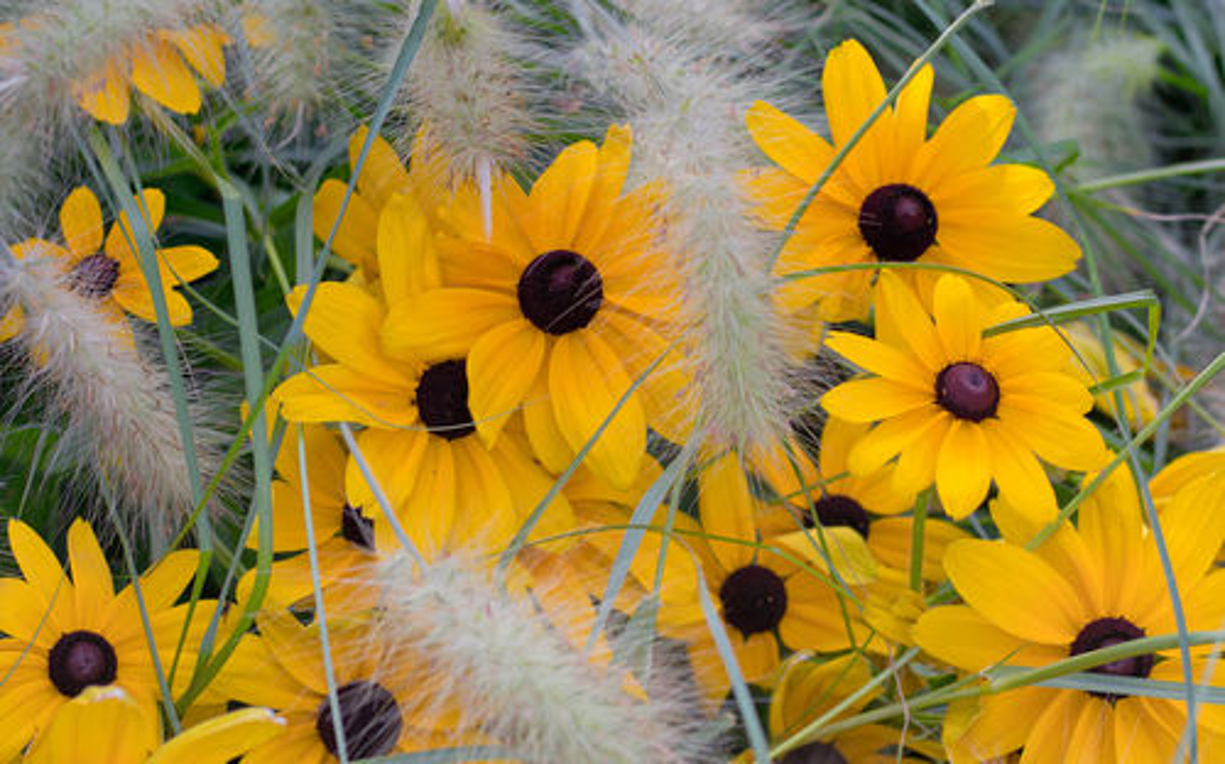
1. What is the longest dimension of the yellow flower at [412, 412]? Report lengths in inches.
2.7 inches.
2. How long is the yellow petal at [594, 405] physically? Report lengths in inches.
1.4 inches.
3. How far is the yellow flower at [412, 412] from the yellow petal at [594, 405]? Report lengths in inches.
1.7 inches.
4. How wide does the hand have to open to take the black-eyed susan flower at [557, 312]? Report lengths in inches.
2.8 inches.
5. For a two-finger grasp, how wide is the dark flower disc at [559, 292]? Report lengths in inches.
0.8 inches.
